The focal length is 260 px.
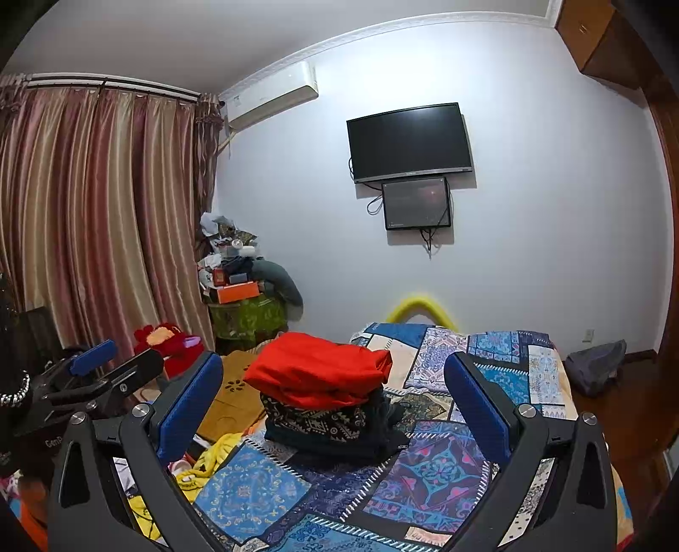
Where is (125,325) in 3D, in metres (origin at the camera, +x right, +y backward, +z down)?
(-1.293, -1.253, 0.279)

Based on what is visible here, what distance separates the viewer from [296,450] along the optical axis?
18.52 inches

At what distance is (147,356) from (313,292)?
175.1 cm

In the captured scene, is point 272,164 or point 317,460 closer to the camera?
point 317,460

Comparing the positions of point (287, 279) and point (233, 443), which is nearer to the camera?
point (233, 443)

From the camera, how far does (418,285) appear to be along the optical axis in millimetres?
1540

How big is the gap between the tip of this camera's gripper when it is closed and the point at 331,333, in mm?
1784

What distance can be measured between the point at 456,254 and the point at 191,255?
5.883 feet

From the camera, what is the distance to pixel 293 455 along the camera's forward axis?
0.459 meters

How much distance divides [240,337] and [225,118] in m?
1.891

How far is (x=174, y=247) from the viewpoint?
1.611 m

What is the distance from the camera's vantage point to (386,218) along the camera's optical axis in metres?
1.461

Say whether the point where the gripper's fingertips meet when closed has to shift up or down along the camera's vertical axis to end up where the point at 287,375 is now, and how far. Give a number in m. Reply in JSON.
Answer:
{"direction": "down", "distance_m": 0.109}

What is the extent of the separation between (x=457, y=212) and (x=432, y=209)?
0.534 feet

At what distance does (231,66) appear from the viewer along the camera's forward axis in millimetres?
1443

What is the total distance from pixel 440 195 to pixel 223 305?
1.495m

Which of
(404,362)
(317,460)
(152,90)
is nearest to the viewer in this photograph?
(317,460)

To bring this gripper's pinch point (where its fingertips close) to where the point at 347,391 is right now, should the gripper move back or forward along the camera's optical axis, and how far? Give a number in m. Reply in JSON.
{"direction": "forward", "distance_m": 0.235}

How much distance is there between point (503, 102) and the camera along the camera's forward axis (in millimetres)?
1023

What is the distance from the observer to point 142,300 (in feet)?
4.540

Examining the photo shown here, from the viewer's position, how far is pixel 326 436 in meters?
0.390

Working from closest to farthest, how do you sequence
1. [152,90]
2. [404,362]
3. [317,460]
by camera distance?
[317,460]
[404,362]
[152,90]

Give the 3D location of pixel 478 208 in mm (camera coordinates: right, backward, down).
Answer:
(835, -1278, -416)

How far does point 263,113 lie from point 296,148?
47.9 cm

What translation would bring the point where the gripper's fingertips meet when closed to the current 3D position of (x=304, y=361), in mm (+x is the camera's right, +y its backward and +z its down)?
(-44, -274, 91)

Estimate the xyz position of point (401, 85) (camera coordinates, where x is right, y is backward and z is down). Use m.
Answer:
(0.447, -1.273, -1.237)
